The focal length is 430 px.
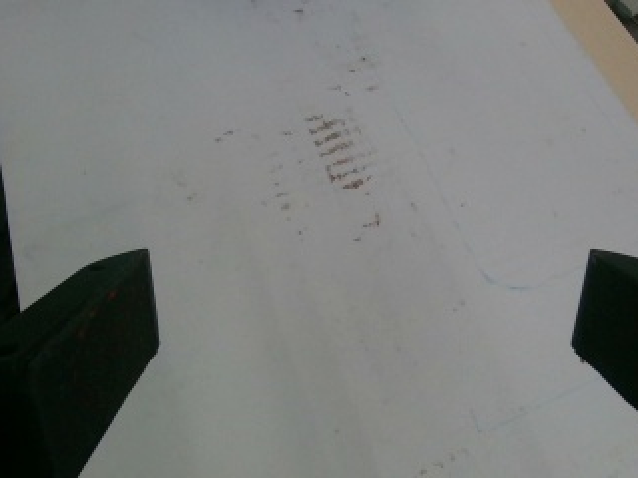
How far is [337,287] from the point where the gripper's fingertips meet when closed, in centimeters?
19.0

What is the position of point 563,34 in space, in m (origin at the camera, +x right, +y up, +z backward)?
(0.235, 0.197, -0.411)

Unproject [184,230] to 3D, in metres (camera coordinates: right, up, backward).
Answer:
(-0.095, 0.006, -0.307)

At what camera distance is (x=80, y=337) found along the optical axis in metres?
0.066

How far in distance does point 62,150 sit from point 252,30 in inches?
7.25

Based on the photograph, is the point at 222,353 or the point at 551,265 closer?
the point at 222,353

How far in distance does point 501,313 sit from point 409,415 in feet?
0.319

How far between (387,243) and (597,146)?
21.1cm

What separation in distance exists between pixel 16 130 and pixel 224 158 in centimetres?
15.6

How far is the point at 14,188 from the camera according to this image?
12.11 inches

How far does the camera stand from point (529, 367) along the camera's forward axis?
29.2 centimetres

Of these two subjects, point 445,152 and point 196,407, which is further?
point 445,152

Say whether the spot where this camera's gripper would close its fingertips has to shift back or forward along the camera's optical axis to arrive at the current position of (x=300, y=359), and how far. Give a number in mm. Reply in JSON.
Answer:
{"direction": "forward", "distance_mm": 169}

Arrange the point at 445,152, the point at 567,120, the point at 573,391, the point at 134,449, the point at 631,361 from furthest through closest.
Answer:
the point at 567,120 > the point at 445,152 > the point at 573,391 > the point at 134,449 > the point at 631,361

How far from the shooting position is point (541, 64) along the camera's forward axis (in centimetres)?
39.3

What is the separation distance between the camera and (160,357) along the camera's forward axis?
10.82 inches

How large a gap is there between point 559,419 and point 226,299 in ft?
0.766

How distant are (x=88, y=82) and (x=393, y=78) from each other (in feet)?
0.818

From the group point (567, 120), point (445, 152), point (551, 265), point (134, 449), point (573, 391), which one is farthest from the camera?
point (567, 120)

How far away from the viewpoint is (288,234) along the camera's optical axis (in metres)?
0.312

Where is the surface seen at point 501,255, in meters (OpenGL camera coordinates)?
(0.136, -0.013, -0.320)

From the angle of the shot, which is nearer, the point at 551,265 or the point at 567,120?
the point at 551,265

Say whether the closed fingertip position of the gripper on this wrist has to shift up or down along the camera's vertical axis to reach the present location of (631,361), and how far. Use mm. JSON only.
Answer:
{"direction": "down", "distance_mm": 17}

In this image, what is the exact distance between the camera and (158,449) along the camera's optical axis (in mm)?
257

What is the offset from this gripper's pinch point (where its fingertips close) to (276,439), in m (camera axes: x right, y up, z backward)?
(-0.036, -0.116, -0.151)

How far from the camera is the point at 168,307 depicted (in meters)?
0.287

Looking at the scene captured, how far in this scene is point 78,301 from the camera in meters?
0.070
